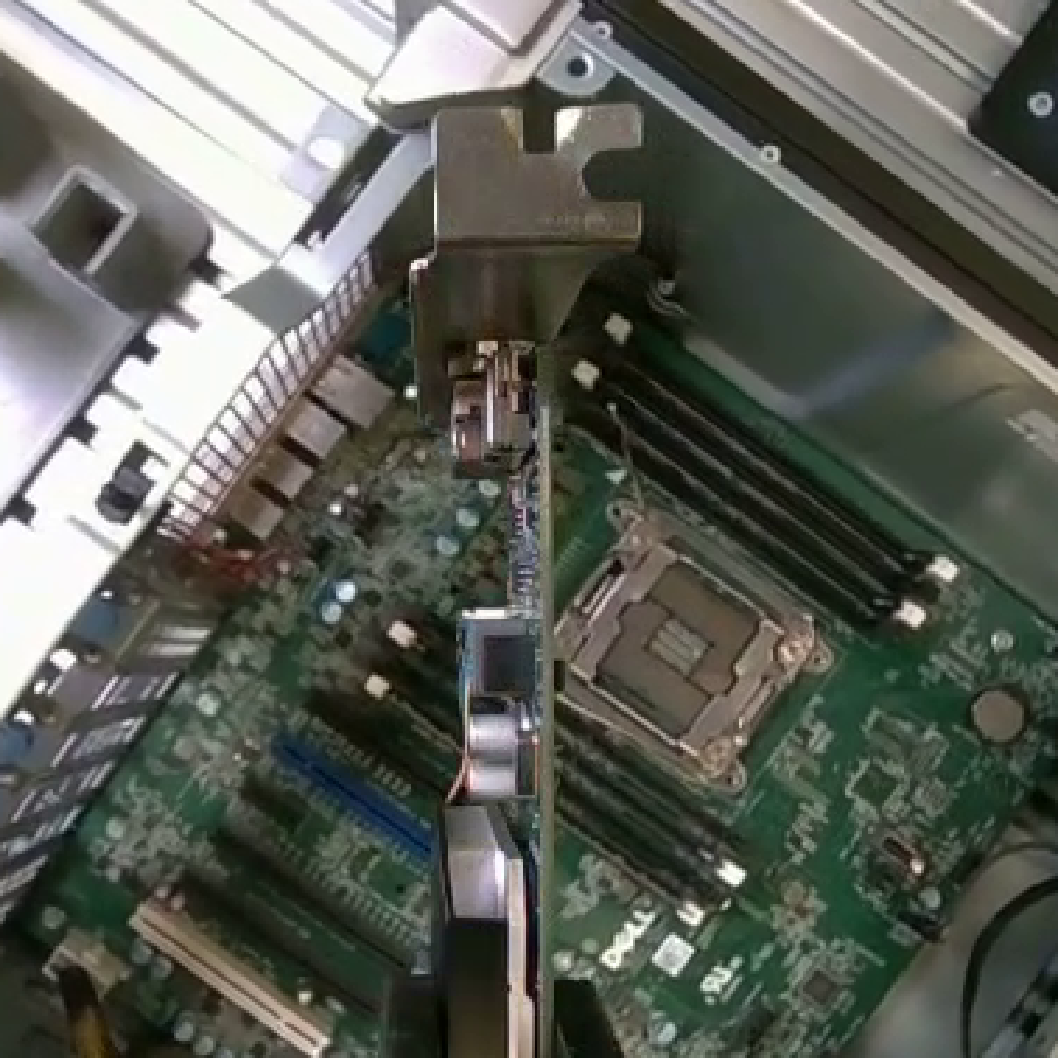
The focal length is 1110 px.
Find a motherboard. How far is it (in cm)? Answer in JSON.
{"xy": [813, 709], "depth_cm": 41.2}
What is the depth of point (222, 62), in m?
0.429
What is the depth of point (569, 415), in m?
0.406
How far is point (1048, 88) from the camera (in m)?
0.418
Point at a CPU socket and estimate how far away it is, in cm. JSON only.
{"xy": [681, 647], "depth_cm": 41.0}
